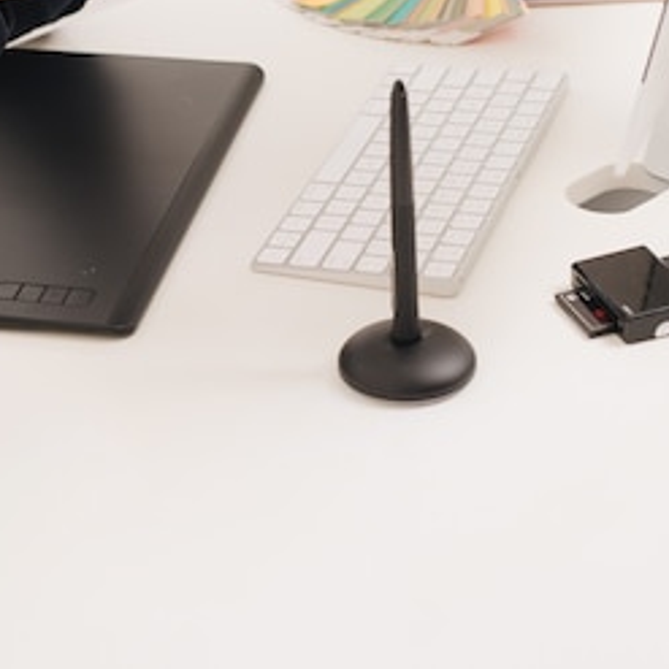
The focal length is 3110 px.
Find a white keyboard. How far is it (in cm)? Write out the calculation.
Position in the image: (445, 177)
Endpoints: (283, 274), (559, 71)
Span in the image = √((559 - 283)² + (274 - 71)²) = 343 px
True span ≈ 18.8 cm
Depth = focal length · true span / span in the image = 3110 · 18.8 / 343 = 170.5 cm
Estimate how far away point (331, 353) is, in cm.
155.4
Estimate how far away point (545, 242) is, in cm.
165.0
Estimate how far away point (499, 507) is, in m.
1.440
